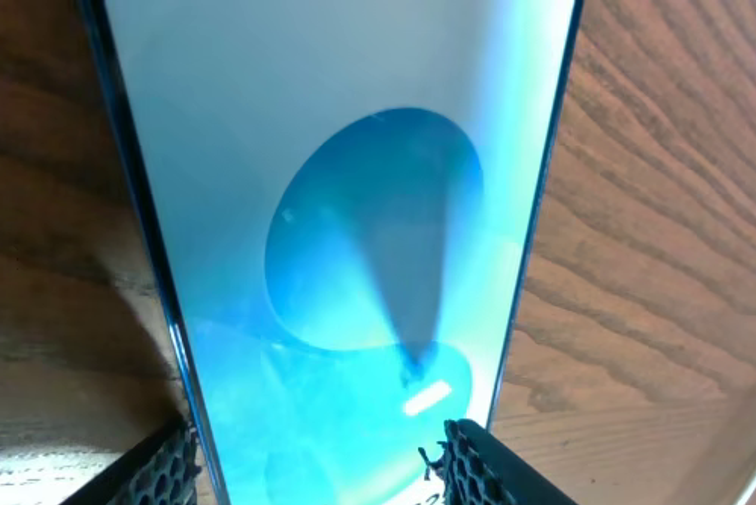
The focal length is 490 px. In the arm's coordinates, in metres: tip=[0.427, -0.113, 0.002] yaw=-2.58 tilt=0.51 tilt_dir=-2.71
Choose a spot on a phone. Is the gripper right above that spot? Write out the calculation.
Phone: pixel (334, 123)
Spot straight below the gripper: (295, 429)
Error right in the image ≈ 0.005 m
Error up in the image ≈ 0.061 m
Image right, in the arm's axes = (cos(yaw), sin(yaw)) = (cos(-2.58), sin(-2.58)) = (-0.846, -0.533)
Image up, in the arm's axes = (-sin(yaw), cos(yaw)) = (0.533, -0.846)
Move = error right · image right + error up · image up = 0.005 · (-0.846, -0.533) + 0.061 · (0.533, -0.846) = (0.028, -0.054) m
New position = tip + move = (0.427, -0.113) + (0.028, -0.054) = (0.455, -0.167) m
Length of the move = √(0.028² + (-0.054)²) = 0.061 m
Lined up (within 0.02 m)? 0.061 ≥ 0.02, so no
